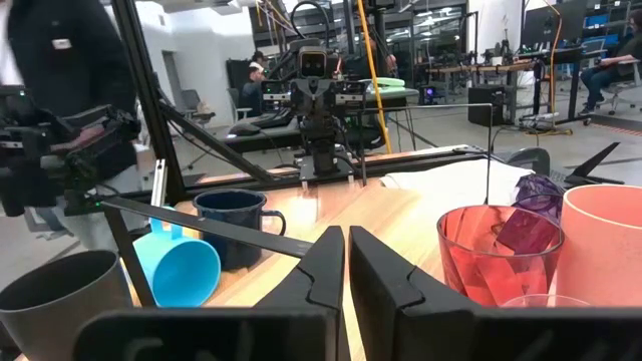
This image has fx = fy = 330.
Lining the jaws up with the light orange cup located at (600,259) requires a translation of 17.5 centimeters to the right and 6.5 centimeters down.
Depth-wise, along the approach, the navy mug located at (235,212) lies in front of the fingers by 28.7 centimeters.
The bright blue mug located at (179,259) is positioned to the gripper's left.
The left-right offset of the navy mug located at (235,212) with respect to the end effector is 11.8 centimeters to the left.
For the arm to point straight at the bright blue mug located at (179,259), its up/down shift in the gripper's own frame is 15.5 centimeters down.
